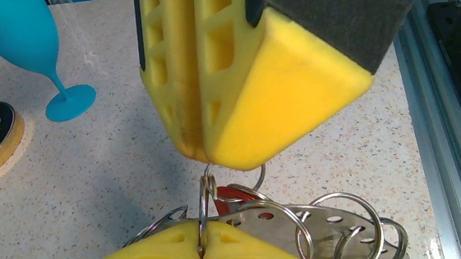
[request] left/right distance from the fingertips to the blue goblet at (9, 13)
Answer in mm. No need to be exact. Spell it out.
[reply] one hundred ninety-six millimetres left
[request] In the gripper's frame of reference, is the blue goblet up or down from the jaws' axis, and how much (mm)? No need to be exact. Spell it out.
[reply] twenty-seven millimetres up
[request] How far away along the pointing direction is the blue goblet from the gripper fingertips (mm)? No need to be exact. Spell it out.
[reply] two hundred sixty-three millimetres
